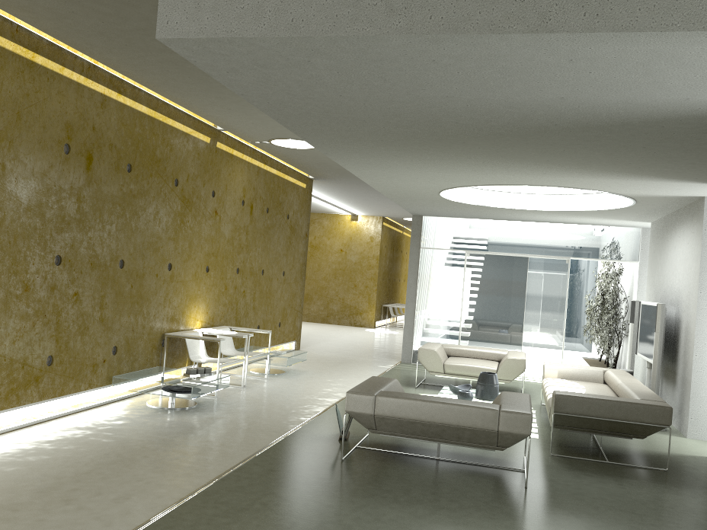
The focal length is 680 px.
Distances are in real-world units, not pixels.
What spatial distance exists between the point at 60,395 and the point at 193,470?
197 centimetres

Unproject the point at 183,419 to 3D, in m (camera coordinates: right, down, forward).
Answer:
(-1.64, 1.50, 6.49)

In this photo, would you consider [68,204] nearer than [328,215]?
Yes

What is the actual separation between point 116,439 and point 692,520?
444 cm

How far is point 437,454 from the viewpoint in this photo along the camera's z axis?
5.81 meters

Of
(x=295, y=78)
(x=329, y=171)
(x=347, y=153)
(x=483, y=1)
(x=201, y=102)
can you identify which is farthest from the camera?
(x=329, y=171)

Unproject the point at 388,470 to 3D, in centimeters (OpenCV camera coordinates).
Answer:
(28, 163, 536)

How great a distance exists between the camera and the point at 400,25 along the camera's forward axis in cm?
328

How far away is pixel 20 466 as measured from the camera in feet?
15.5

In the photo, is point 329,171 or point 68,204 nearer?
point 68,204

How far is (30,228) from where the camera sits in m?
5.64

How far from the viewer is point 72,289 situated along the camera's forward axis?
6.24 metres

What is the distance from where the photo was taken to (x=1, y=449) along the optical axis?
16.6 feet

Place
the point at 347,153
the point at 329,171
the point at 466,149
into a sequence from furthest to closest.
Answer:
1. the point at 329,171
2. the point at 347,153
3. the point at 466,149

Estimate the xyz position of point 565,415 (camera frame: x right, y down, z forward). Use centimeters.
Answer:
(196, 139, 626)

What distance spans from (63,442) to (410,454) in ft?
9.42

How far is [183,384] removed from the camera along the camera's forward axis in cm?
675

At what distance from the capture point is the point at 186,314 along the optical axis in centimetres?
843

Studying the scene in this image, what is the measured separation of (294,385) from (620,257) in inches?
242

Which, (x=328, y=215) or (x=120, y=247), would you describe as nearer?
(x=120, y=247)

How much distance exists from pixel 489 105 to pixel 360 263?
1551 cm

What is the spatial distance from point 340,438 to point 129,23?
3.92 metres

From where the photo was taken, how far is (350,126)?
5365mm
